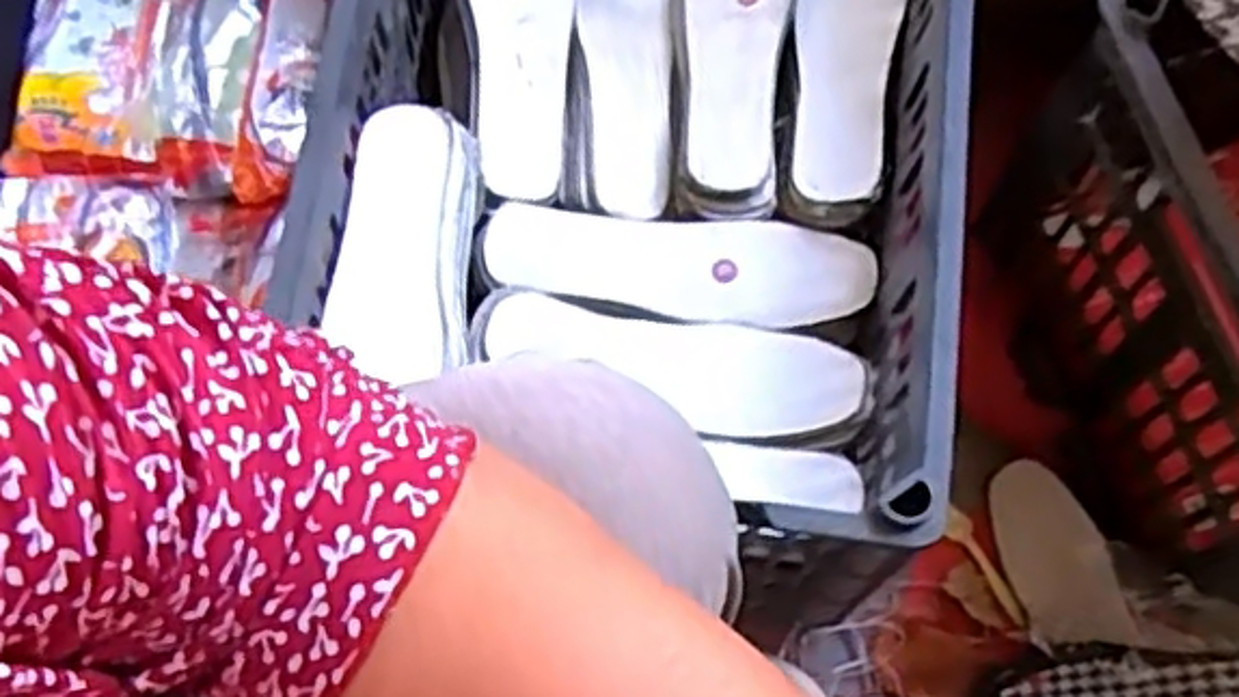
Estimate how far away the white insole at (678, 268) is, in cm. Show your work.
Endpoints: (479, 256), (878, 283)
Physical size ≈ 24.3 cm
Size in the image = √((878 - 479)² + (283 - 256)²) = 400 px
Focal length ≈ 1200 px
Depth = focal length · physical size / size in the image = 1200 · 24.3 / 400 = 72.9 cm
